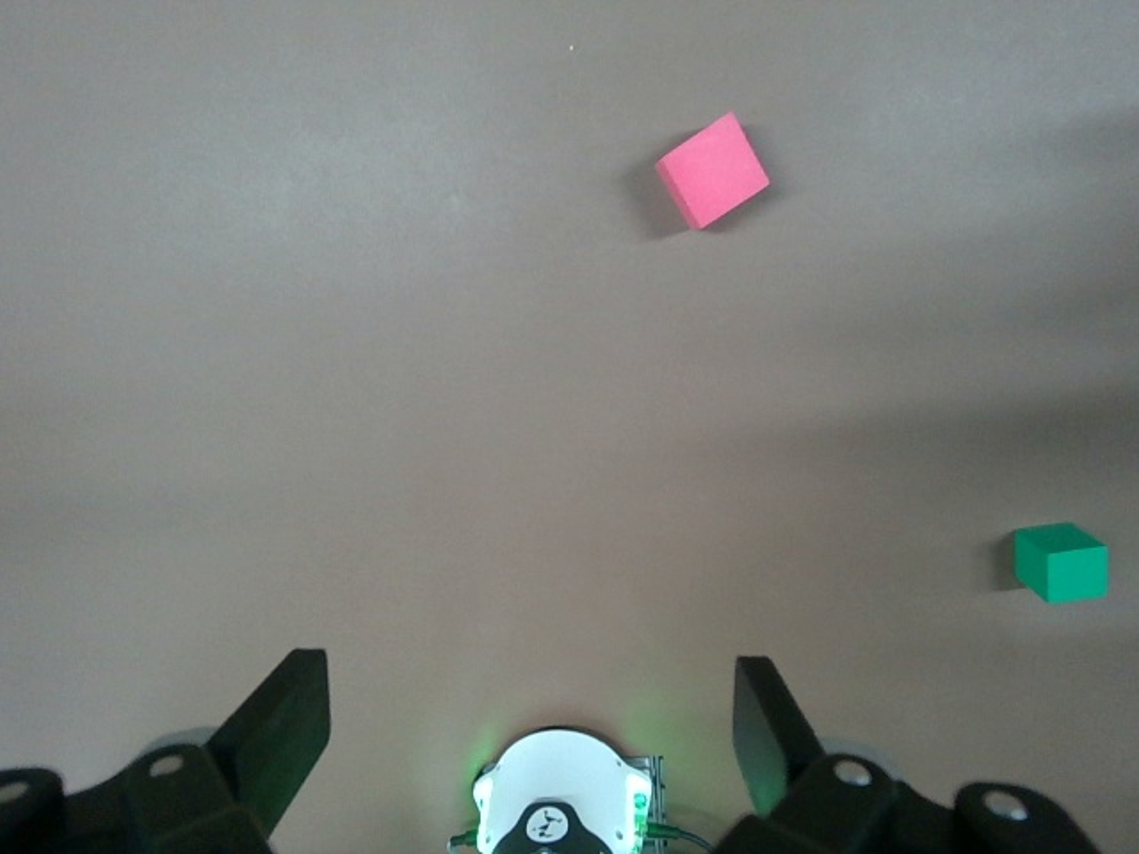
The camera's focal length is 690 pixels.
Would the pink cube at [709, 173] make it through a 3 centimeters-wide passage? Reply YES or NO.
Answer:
NO.
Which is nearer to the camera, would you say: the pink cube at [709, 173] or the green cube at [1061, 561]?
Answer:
The pink cube.
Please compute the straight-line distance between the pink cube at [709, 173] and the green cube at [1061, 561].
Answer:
446 millimeters.
